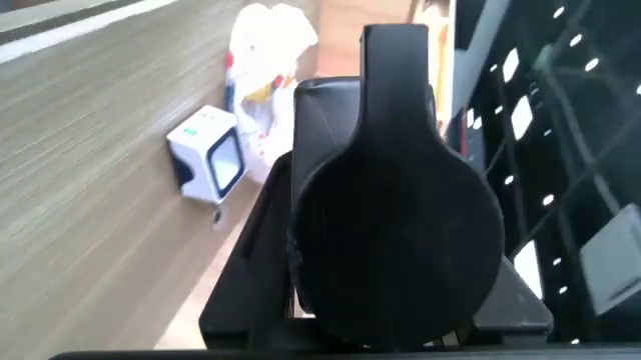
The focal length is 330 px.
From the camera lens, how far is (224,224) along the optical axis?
26.74 inches

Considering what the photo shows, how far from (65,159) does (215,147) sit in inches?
7.03

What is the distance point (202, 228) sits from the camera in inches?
23.55

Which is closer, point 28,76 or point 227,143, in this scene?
point 28,76

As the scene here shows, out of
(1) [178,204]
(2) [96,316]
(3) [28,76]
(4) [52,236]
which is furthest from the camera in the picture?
(1) [178,204]

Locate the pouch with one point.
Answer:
[390,220]

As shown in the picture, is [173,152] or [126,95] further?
[173,152]

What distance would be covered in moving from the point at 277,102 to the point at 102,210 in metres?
0.429

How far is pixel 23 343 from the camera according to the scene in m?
0.318

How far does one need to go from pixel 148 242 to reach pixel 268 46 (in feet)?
1.153

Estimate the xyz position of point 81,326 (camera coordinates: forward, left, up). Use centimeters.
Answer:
(38.2, 28.2, -17.6)

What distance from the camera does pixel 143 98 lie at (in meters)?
0.379

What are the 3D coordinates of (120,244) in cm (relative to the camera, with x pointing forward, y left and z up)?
(40.9, 25.1, -8.4)

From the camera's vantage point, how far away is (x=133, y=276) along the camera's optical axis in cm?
44.8

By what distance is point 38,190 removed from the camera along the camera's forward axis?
290mm

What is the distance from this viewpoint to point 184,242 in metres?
0.552

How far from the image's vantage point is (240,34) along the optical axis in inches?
20.06

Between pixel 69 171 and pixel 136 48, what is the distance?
0.145 meters
